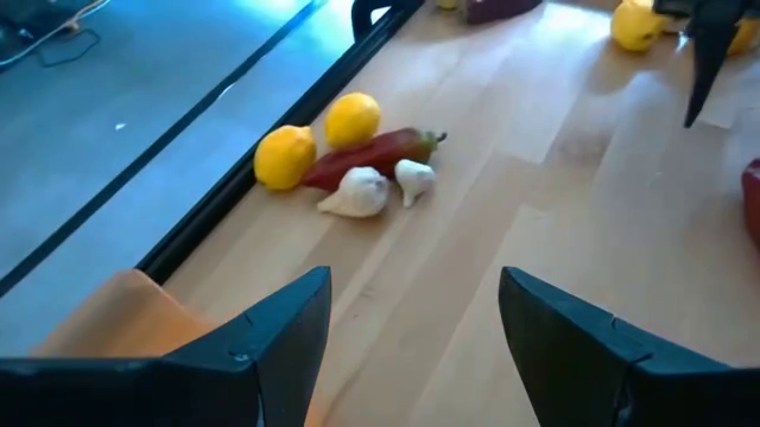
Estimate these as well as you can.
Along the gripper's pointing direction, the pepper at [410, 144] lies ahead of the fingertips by 263 millimeters.
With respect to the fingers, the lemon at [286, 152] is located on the left.
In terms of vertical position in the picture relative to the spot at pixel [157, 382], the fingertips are further up.
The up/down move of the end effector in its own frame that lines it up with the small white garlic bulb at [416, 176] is 27 millimeters down.
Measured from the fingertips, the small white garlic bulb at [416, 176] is 241 millimeters away.
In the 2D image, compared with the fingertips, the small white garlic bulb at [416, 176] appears higher.
